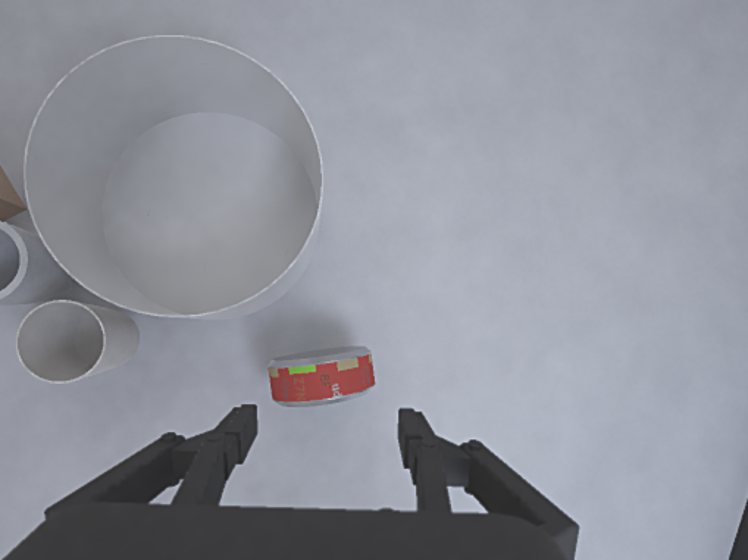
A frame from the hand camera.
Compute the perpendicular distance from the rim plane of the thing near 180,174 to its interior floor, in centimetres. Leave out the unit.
8.9

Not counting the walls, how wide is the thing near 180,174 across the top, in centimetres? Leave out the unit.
18.9

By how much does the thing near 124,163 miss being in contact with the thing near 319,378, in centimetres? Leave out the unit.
4.5

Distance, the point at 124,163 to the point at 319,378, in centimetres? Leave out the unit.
26.1

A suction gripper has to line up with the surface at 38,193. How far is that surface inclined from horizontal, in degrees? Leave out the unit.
90

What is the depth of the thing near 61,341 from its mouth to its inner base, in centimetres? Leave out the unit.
5.8

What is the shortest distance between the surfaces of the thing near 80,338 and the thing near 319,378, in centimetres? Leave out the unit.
11.6

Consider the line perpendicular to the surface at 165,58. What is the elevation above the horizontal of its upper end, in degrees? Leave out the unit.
0

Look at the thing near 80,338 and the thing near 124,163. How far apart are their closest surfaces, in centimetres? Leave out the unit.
1.8

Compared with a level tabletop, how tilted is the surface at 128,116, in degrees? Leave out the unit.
90

